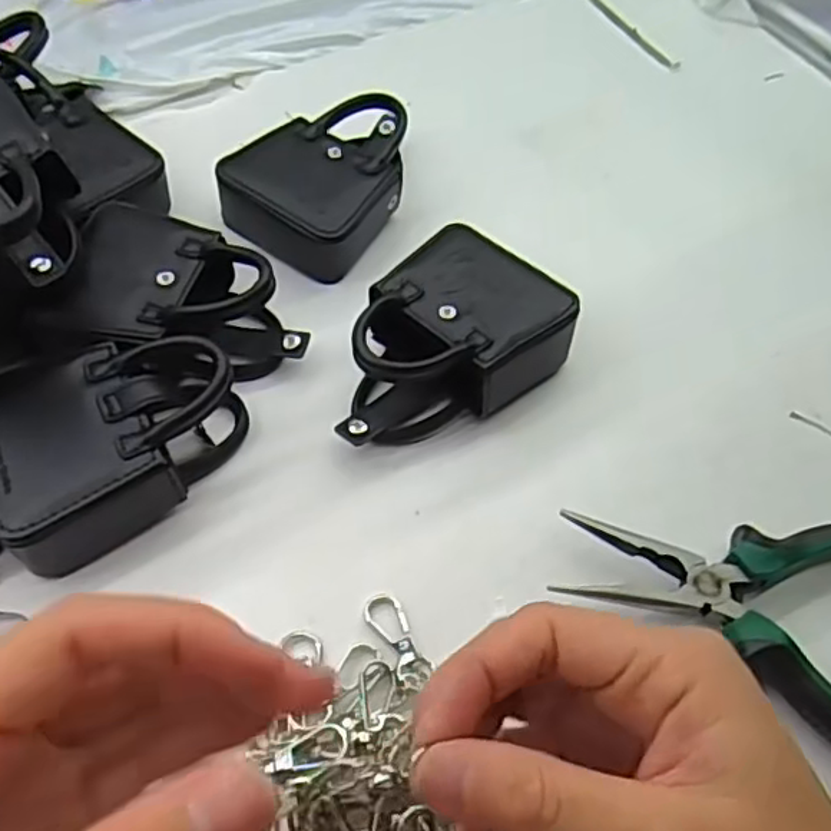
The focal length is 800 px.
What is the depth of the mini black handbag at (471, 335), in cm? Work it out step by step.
Opposite edges: (351, 334), (573, 334)
Actual size ≈ 9.6 cm
Apparent size = 573 − 351 = 222 px
Distance from the camera = focal length × actual size / apparent size = 800 × 9.6 / 222 = 34.6 cm
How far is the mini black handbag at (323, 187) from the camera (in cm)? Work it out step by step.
Opposite edges: (217, 185), (403, 185)
Actual size ≈ 9.4 cm
Apparent size = 403 − 217 = 186 px
Distance from the camera = focal length × actual size / apparent size = 800 × 9.4 / 186 = 40.4 cm
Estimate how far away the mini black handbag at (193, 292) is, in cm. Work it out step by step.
Opposite edges: (69, 273), (310, 340)
Actual size ≈ 11.1 cm
Apparent size = √((310 − 69)² + (340 − 273)²) = 250 px
Distance from the camera = focal length × actual size / apparent size = 800 × 11.1 / 250 = 35.5 cm
